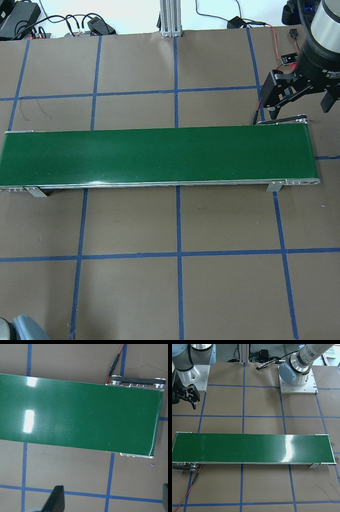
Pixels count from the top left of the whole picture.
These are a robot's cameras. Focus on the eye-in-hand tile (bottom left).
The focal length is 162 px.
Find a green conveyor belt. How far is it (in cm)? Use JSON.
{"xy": [71, 414], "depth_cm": 36.8}
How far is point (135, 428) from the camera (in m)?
0.371
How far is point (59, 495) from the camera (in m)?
0.129
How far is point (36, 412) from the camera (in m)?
0.369
